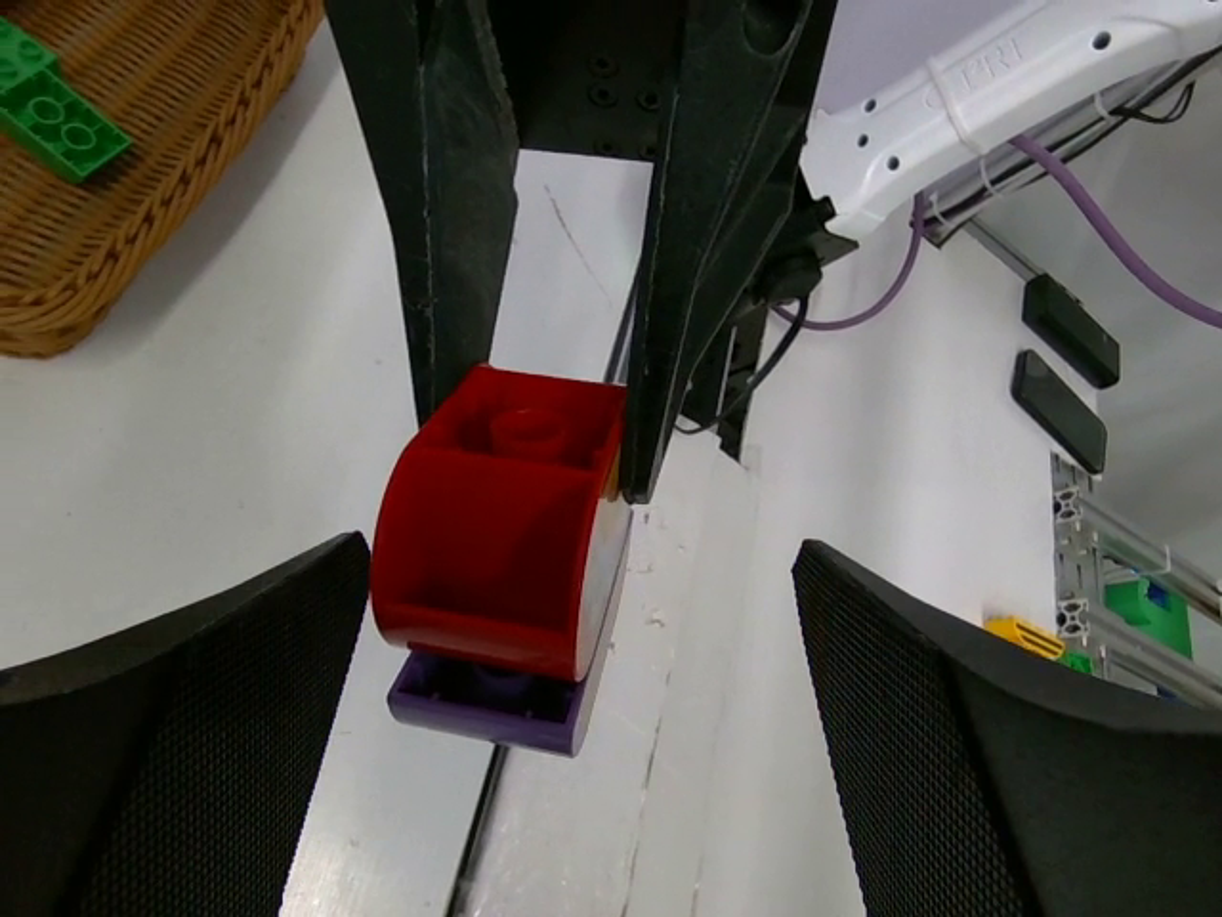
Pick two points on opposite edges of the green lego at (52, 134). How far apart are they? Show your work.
Actual size ≈ 3.6 cm
Opposite edges: (35, 154), (82, 99)
Apparent size = √((82 − 35)² + (154 − 99)²) = 72 px
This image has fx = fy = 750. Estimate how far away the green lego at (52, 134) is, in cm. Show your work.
Depth = focal length × actual size ÷ apparent size = 750 × 3.6 ÷ 72 = 37.5 cm
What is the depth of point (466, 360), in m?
0.143
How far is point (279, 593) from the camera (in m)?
0.111
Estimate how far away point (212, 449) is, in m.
0.374
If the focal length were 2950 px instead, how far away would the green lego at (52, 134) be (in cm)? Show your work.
Depth = focal length × actual size ÷ apparent size = 2950 × 3.6 ÷ 72 = 147.5 cm
